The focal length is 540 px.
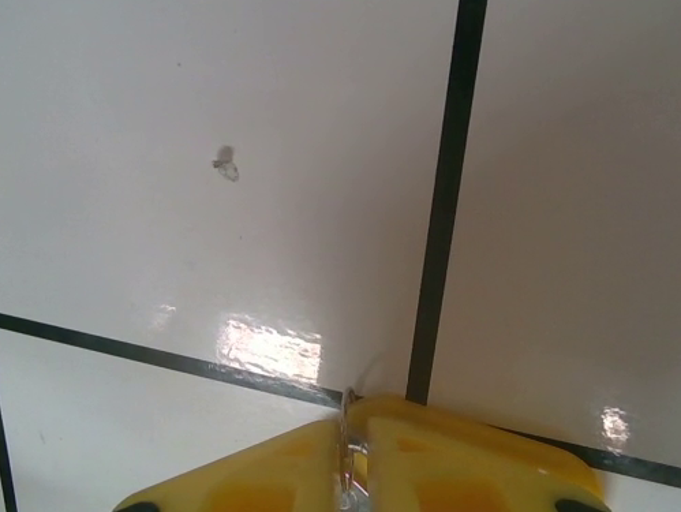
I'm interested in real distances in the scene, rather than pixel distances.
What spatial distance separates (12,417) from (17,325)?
0.027 meters

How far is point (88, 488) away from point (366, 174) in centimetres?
10.5

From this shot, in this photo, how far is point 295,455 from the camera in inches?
3.00

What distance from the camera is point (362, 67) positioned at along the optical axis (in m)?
0.082

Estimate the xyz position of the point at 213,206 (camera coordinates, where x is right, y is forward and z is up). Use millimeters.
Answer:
(-23, 96, 9)

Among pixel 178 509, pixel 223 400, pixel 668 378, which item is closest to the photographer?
pixel 178 509

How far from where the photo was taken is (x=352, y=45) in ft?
0.266

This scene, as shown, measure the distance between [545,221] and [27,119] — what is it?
0.095 metres

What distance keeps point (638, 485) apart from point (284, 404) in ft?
0.212

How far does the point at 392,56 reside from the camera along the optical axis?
0.262 feet

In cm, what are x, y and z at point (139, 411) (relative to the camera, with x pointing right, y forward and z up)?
(-4.4, 11.8, -3.4)

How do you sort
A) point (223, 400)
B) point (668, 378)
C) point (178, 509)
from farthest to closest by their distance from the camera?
point (223, 400), point (668, 378), point (178, 509)

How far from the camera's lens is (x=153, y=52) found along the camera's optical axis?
0.295 feet

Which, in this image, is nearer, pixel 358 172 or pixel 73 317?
pixel 358 172

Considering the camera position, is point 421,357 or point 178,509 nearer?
point 178,509

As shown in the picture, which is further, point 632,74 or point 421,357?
point 421,357

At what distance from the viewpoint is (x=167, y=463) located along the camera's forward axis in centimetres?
12.1

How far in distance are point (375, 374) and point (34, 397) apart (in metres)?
0.083

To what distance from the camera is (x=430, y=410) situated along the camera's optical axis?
0.098 meters

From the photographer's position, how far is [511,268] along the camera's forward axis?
0.281 feet

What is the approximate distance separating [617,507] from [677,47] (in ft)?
0.249

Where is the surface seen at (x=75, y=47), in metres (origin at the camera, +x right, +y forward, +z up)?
(-0.046, 0.093, 0.037)

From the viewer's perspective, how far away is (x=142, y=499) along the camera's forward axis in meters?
0.067
